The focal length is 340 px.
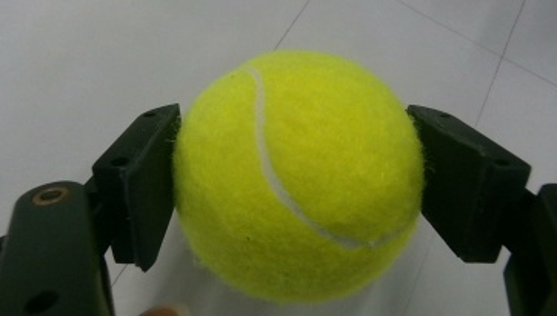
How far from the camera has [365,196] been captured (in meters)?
0.075

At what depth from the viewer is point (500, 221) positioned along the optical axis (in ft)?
0.260

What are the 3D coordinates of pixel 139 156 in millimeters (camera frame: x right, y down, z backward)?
(-32, 0, -77)

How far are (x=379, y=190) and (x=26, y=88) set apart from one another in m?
0.133

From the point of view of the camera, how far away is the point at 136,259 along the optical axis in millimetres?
80

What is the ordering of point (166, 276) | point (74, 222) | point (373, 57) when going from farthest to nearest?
point (373, 57), point (166, 276), point (74, 222)

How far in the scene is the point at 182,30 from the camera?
0.465 ft

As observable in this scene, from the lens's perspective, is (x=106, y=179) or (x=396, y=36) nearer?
(x=106, y=179)

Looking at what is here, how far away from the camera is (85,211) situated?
0.067 metres

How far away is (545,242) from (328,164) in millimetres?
44

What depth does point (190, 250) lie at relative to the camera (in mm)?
115

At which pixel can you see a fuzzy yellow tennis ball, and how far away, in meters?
[297,174], 0.073 meters

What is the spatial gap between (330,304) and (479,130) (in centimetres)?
9.9

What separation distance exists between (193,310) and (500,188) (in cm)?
9.6

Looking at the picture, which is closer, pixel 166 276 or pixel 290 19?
pixel 166 276

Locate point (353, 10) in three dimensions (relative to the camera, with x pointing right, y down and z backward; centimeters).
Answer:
(3.5, -7.0, -15.8)

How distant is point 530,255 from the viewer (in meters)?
0.072

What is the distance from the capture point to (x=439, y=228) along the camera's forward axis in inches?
3.68
